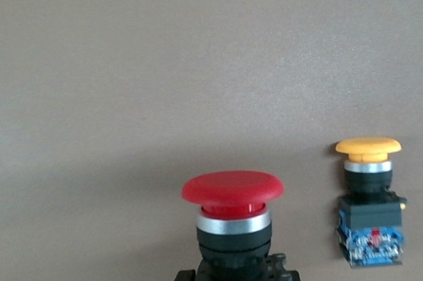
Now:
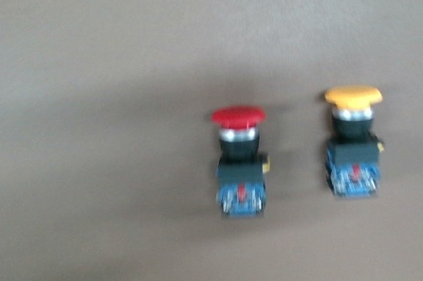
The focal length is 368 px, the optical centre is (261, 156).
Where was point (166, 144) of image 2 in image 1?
[154, 203]
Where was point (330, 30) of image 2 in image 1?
[338, 77]
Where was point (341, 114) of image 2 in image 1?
[356, 166]
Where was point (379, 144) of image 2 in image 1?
[401, 201]
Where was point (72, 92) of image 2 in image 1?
[52, 144]
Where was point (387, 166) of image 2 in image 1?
[410, 228]
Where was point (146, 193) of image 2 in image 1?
[129, 261]
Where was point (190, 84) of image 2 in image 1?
[183, 136]
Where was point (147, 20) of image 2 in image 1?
[139, 67]
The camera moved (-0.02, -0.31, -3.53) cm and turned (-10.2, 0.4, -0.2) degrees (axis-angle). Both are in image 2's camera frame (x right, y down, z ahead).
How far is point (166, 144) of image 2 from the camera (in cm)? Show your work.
Match in image 1: (154, 203)
Lens distortion: small
Without the rotation = (154, 203) rotated by (10.2, -0.4, 0.2) degrees = (152, 137)
Parallax in x = 152 - 166 = -14 px
Pixels from centre = 152 - 261 = -109 px
Depth = (focal length * move right - pixels from centre * move ahead) / parallax = (368 * (-0.02) - (-109) * (-3.53)) / (-14) = (-7.36 - 384.77) / (-14) = -392.13 / (-14) = 28.0 cm
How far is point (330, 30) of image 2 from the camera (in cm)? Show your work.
Match in image 1: (338, 77)
Lens distortion: small
Without the rotation = (338, 77) rotated by (10.2, -0.4, 0.2) degrees = (340, 5)
Parallax in y = 5 - 30 = -25 px
Pixels from centre = 5 - 156 = -151 px
Depth = (focal length * move down - pixels from centre * move ahead) / parallax = (368 * (-0.31) - (-151) * (-3.53)) / (-25) = (-114.08 - 533.03) / (-25) = -647.11 / (-25) = 25.9 cm
